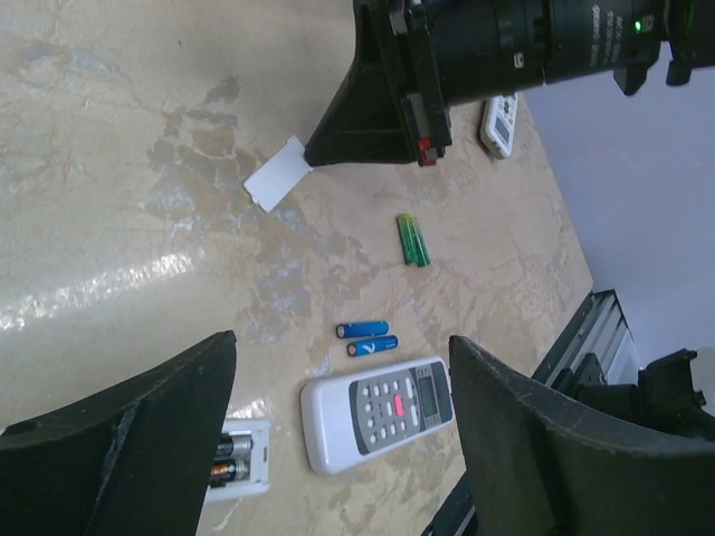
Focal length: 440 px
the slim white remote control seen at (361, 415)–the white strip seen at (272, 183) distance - 0.16 m.
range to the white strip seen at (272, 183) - 0.29 m.
